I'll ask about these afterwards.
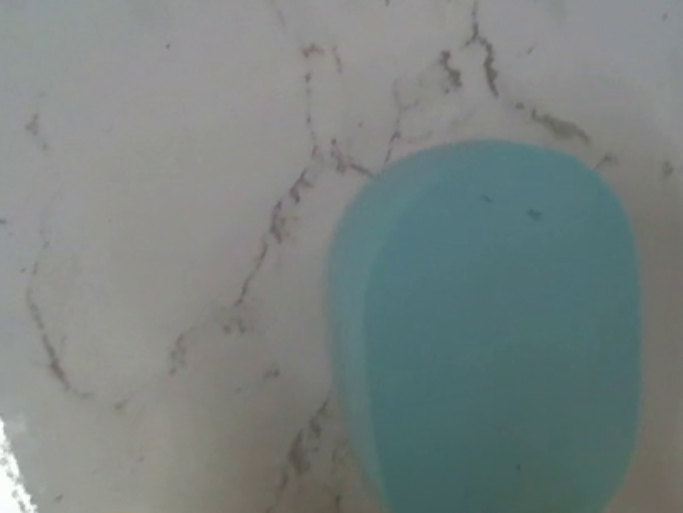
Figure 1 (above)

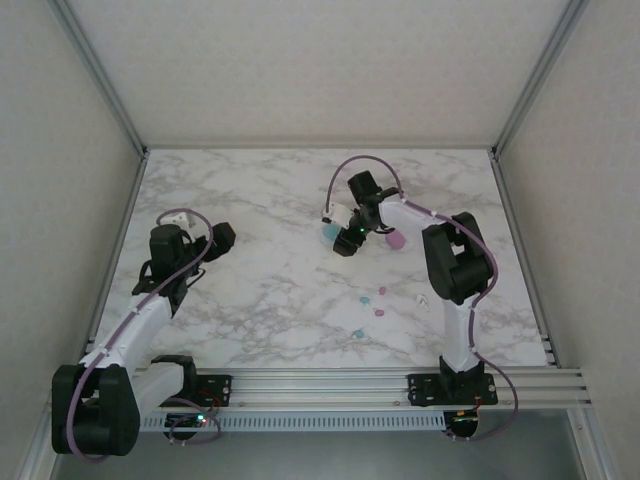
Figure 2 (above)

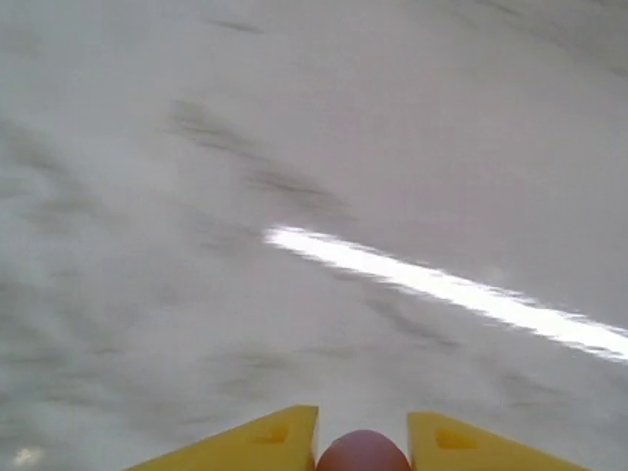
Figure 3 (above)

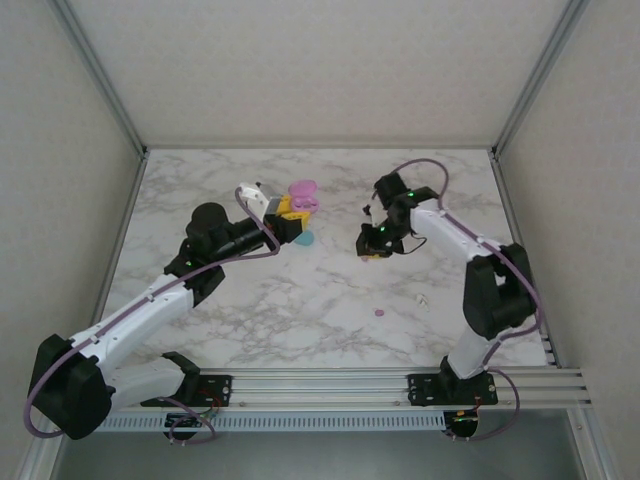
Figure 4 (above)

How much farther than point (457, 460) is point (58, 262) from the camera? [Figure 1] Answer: Point (58, 262) sits 3.9 centimetres further back.
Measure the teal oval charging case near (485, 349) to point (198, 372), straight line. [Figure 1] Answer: About 5.6 centimetres.
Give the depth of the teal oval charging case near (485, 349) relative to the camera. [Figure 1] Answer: Approximately 8.0 centimetres.
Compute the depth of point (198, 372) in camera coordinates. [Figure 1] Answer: 11.5 centimetres or so.
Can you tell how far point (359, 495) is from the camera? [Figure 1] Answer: It's about 11.3 centimetres away.
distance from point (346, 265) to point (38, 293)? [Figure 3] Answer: My estimate is 17.3 centimetres.
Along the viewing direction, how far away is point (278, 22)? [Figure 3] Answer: Approximately 17.5 centimetres.
